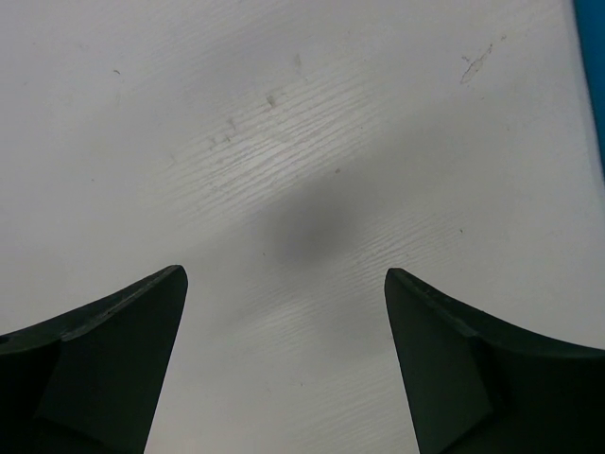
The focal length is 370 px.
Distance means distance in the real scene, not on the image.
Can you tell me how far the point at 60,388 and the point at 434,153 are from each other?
0.755ft

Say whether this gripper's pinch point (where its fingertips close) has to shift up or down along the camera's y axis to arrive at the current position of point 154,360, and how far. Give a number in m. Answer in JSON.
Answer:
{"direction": "down", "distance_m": 0.025}

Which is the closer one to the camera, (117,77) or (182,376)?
(117,77)

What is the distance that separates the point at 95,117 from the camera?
243 mm

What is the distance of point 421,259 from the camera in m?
0.25

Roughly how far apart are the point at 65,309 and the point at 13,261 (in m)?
0.05

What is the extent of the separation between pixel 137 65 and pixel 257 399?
0.809ft

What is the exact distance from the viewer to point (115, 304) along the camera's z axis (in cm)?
10.2

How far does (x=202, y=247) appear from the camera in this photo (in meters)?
0.26

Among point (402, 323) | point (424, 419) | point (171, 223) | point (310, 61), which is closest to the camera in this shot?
point (424, 419)

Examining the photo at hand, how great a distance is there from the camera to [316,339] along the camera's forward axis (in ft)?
0.86

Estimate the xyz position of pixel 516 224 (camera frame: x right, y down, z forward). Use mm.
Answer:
(146, -6, 245)

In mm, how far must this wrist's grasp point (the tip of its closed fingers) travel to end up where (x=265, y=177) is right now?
111

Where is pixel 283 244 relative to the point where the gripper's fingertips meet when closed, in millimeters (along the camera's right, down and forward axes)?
(-5, -9, 104)

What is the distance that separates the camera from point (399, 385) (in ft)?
0.88

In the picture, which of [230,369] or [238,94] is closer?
[238,94]

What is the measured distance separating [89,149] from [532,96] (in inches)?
11.47

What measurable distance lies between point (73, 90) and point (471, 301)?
11.95 inches

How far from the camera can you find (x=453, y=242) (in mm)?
248

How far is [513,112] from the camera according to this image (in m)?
0.23

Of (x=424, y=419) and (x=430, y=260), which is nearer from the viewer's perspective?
(x=424, y=419)

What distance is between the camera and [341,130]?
0.783 feet

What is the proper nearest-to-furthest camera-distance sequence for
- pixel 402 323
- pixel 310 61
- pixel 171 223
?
pixel 402 323, pixel 310 61, pixel 171 223

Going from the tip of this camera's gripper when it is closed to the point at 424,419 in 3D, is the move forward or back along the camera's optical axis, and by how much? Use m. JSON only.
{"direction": "back", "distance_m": 0.043}

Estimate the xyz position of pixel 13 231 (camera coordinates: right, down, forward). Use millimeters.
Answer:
(-203, -1, 259)

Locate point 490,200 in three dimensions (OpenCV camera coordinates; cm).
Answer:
(12.7, -2.1, 24.3)

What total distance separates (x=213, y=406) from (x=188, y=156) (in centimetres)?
18.4
